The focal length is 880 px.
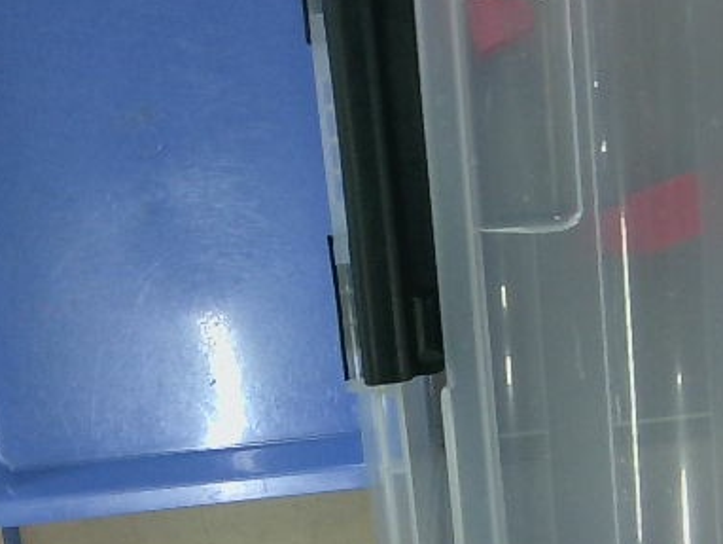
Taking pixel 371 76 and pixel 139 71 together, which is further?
pixel 139 71

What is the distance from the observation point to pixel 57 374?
0.488 meters

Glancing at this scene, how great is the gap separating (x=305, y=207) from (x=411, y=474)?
203 mm

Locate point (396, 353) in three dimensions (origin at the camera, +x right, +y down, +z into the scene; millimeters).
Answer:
(12, 29, 305)

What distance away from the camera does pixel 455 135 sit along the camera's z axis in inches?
12.20

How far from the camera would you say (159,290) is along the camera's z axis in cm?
48.3

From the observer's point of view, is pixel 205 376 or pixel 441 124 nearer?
pixel 441 124

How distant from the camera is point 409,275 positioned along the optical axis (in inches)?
12.18

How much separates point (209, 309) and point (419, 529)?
0.695 ft

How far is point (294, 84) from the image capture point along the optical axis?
0.472 m

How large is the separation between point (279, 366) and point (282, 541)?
0.328 feet

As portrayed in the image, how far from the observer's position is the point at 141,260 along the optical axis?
48.2 cm

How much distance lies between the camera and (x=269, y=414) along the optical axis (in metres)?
0.485

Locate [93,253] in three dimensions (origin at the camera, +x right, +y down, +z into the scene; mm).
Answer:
(-143, -10, 483)

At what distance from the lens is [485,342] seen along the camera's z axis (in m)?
0.313

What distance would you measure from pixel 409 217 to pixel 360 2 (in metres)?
0.074

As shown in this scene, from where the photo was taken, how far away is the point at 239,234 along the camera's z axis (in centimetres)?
47.9

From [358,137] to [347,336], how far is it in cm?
7.1

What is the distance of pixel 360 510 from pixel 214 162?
0.681ft

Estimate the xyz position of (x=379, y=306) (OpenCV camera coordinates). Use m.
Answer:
(0.006, 0.012, 0.306)
